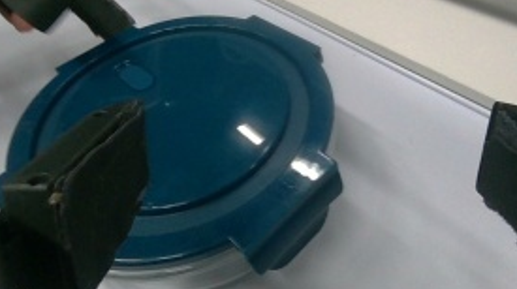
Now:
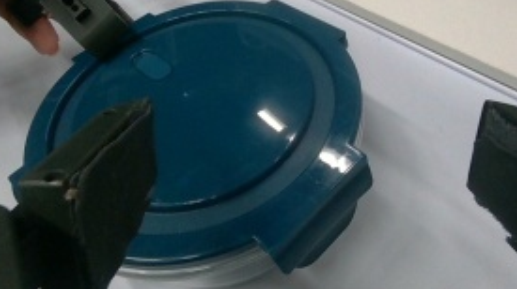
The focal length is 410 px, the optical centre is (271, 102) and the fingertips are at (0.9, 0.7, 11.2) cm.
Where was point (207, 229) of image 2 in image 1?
[185, 231]
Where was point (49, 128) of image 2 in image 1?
[33, 135]
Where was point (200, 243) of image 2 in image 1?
[178, 243]
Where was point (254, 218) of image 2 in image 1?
[231, 221]
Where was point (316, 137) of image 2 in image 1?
[291, 146]
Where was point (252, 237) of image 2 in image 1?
[228, 238]
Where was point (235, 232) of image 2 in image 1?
[212, 233]
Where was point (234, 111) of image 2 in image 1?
[213, 121]
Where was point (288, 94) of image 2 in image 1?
[265, 106]
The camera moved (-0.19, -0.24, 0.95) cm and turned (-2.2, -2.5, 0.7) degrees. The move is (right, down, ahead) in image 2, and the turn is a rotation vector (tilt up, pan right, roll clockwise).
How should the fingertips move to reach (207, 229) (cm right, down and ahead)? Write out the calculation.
In image 1: (185, 231)
Lens distortion: small
Corrected for the turn = (185, 231) rotated by (2.2, 2.5, -0.7) degrees = (206, 214)
Shift in y = 214 − 229 = -15 px
Pixels from centre = 214 − 102 = 112 px
Depth = (focal length × move down − pixels from centre × move ahead) ÷ shift = (410 × (-0.24) − 112 × 0.95) ÷ (-15) = (-98.4 − 106.4) ÷ (-15) = -204.8 ÷ (-15) = 13.7 cm
Right of the camera = (x − centre x) × depth ÷ focal length = (207 − 271) × 13.7 ÷ 410 = -2.1 cm
Down from the camera = (y − centre y) × depth ÷ focal length = (229 − 102) × 13.7 ÷ 410 = 4.2 cm
From the fingertips = (right, down, depth) − fingertips = (-2.1, 4.2, 13.7) − (0.9, 0.7, 11.2) = (-3.0, 3.5, 2.5) cm
Would closing now pinch that exact spot? no
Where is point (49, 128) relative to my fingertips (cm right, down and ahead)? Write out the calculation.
In image 1: (33, 135)
Lens distortion: small
Corrected for the turn = (33, 135) rotated by (2.2, 2.5, -0.7) degrees = (57, 121)
Shift in x = 57 − 49 = 8 px, too small to triangulate
Depth ≈ 17.8 cm
Right of the camera = (x − centre x) × depth ÷ focal length = (49 − 271) × 17.8 ÷ 410 = -9.6 cm
Down from the camera = (y − centre y) × depth ÷ focal length = (128 − 102) × 17.8 ÷ 410 = 1.1 cm
From the fingertips = (right, down, depth) − fingertips = (-9.6, 1.1, 17.8) − (0.9, 0.7, 11.2) = (-10.5, 0.4, 6.6) cm
Would closing now pinch that exact spot? no
